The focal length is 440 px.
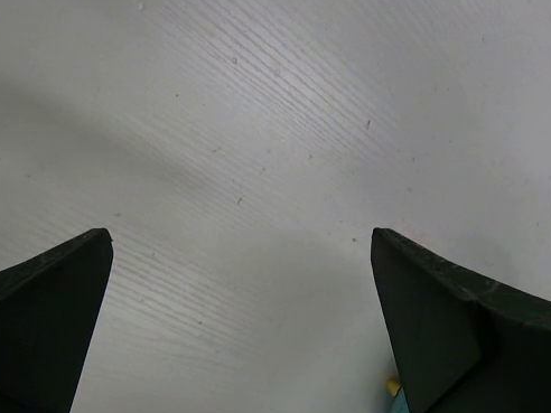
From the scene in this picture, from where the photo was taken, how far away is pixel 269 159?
23.7cm

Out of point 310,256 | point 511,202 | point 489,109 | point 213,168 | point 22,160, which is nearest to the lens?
point 22,160

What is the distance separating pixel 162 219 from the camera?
22.3cm

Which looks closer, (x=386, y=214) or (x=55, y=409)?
(x=55, y=409)

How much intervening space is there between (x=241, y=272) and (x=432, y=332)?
16.2cm

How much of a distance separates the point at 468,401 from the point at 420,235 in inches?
8.96

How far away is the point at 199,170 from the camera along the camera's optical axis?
0.730ft

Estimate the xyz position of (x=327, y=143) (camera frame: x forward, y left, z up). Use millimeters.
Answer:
(249, -29, 36)

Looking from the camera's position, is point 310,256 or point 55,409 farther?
point 310,256

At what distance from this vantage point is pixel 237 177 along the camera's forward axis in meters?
0.233

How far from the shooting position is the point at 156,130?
0.678 ft

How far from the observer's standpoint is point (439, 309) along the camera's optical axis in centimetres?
9.7

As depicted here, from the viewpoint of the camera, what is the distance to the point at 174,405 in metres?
0.266

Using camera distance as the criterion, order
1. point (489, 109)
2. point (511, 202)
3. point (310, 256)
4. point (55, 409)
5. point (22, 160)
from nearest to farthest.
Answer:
point (55, 409) < point (22, 160) < point (310, 256) < point (489, 109) < point (511, 202)

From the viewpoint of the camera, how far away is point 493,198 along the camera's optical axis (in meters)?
0.322

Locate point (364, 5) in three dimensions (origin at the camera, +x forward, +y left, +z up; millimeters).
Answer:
(230, -47, 107)

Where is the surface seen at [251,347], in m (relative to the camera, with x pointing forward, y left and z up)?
(0.275, 0.015, -0.088)

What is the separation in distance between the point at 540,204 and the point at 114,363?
1.068 ft

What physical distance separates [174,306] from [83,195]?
0.080m

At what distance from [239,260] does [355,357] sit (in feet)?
0.421

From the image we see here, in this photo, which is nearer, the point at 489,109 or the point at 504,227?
the point at 489,109

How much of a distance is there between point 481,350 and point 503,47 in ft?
0.852

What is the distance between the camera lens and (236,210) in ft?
0.784
